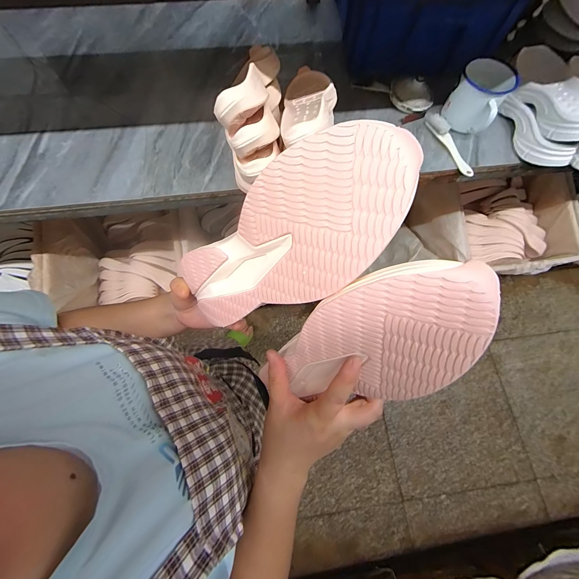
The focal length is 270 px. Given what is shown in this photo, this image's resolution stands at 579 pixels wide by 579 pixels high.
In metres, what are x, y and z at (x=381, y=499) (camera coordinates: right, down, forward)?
(0.393, 0.897, 1.164)

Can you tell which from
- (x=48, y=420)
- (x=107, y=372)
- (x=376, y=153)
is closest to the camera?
(x=376, y=153)

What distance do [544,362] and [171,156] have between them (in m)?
1.84

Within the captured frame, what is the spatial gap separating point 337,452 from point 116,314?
121.1 cm

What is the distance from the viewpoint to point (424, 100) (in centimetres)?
60.6

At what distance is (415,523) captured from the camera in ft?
3.74

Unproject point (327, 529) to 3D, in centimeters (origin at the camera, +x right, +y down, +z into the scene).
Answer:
(15.6, 99.3, 112.7)

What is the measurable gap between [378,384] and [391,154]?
0.17m

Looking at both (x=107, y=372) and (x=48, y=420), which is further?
(x=107, y=372)

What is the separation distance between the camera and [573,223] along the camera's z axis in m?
1.05

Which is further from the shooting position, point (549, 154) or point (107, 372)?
point (549, 154)

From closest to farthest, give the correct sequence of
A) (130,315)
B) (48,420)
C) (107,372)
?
(48,420) → (107,372) → (130,315)

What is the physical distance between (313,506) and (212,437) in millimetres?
1211

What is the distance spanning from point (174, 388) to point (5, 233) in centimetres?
134.2

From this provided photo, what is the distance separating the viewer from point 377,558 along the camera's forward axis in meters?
1.08

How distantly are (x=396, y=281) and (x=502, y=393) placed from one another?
157.7 cm

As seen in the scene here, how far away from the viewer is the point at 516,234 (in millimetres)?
1071

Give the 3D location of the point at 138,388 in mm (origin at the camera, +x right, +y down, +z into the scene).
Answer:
(-139, 91, 250)

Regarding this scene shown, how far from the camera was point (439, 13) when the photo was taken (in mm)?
565

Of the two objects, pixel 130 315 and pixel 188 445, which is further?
pixel 130 315

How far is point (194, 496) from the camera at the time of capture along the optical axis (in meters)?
0.22

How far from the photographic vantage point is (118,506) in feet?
0.60

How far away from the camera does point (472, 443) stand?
48.49 inches
